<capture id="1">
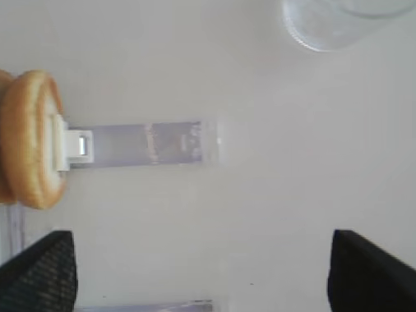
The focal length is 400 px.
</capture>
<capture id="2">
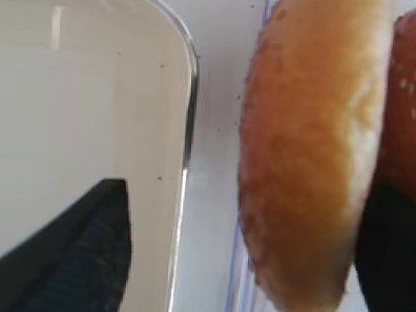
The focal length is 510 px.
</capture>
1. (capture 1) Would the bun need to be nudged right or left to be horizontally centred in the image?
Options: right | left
right
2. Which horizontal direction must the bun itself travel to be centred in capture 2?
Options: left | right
left
